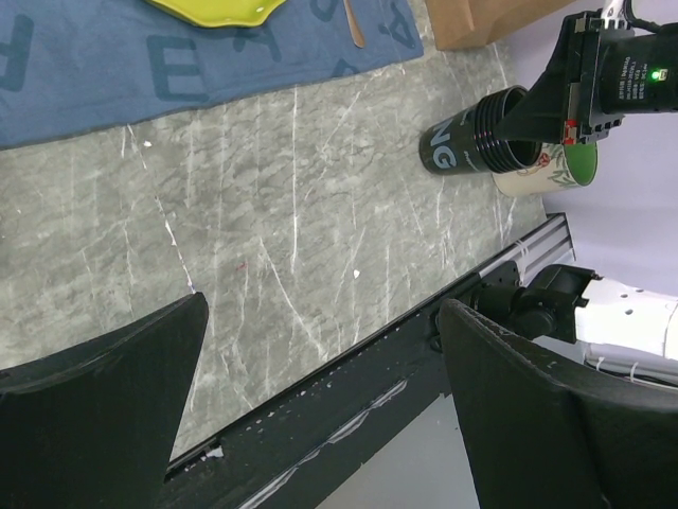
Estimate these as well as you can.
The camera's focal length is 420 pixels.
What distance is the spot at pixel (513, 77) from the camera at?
26.3in.

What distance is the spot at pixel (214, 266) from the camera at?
14.7in.

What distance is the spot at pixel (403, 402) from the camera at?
19.5in.

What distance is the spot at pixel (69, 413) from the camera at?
2.9in.

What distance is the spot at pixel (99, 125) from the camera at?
12.5in.

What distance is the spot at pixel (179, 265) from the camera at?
14.0in.

